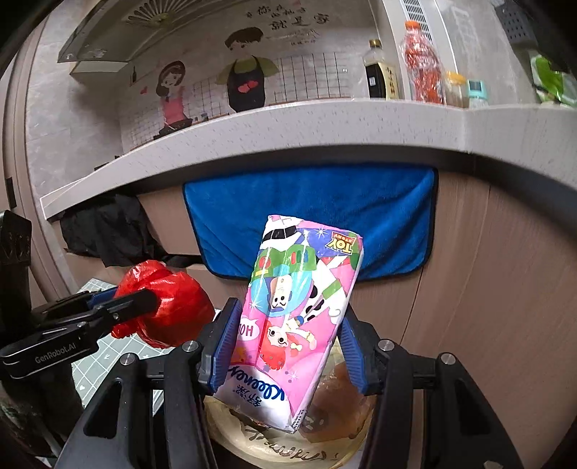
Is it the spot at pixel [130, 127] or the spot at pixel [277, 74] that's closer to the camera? The spot at pixel [277, 74] is in front.
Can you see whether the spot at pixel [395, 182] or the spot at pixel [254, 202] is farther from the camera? The spot at pixel [254, 202], I'd say.
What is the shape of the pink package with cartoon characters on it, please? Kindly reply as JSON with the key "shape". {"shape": "rectangular"}
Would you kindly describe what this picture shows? A black two-fingered gripper holds a pink cartoon-printed package, while another robot arm on the left is by a crumpled red plastic bag, with a blue cloth and a shelf of bottles behind them.
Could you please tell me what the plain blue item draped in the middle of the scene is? It is a blue cloth that looks like a towel.
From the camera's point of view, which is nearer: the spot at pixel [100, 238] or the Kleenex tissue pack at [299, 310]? The nearer one is the Kleenex tissue pack at [299, 310].
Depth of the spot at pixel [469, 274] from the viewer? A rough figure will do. That's 215mm.
